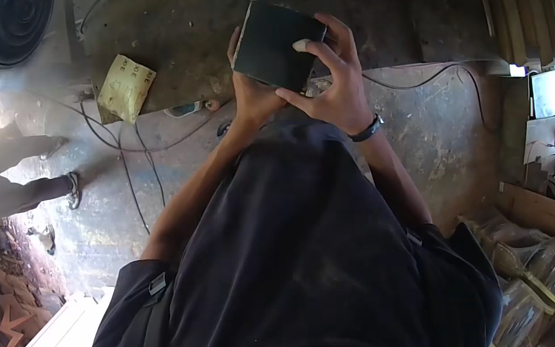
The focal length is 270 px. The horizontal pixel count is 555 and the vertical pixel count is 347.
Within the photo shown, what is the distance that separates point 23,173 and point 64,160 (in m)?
0.559

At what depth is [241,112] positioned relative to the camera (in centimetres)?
42.4

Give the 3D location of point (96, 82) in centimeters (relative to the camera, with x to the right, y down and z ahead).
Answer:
(-35.2, -17.5, 42.9)

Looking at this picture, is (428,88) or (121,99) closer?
(121,99)

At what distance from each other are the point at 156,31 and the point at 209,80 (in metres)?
0.139

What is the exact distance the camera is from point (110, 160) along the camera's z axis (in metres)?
1.388

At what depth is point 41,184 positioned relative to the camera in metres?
1.027

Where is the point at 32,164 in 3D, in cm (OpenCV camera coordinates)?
(-176.3, -1.4, 140.3)

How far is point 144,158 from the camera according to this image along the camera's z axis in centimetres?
139.4

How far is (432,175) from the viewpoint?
1.630 metres

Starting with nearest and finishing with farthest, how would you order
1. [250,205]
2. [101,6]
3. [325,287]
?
[325,287] → [250,205] → [101,6]

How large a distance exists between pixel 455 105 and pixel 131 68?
1842mm

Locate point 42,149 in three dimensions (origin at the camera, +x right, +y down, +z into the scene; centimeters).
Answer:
(-151.0, -11.9, 129.1)

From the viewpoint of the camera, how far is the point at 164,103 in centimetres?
46.1

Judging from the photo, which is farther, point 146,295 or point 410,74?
point 410,74

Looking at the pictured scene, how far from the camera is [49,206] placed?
4.648ft

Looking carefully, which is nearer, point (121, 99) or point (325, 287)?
point (325, 287)

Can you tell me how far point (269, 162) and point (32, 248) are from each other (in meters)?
2.388

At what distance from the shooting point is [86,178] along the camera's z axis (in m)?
1.387

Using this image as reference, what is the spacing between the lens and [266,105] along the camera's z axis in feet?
1.349

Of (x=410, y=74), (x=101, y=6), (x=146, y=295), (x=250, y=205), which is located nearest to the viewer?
(x=146, y=295)

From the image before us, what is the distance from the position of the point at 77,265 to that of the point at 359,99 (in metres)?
2.091

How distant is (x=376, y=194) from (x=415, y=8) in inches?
16.20
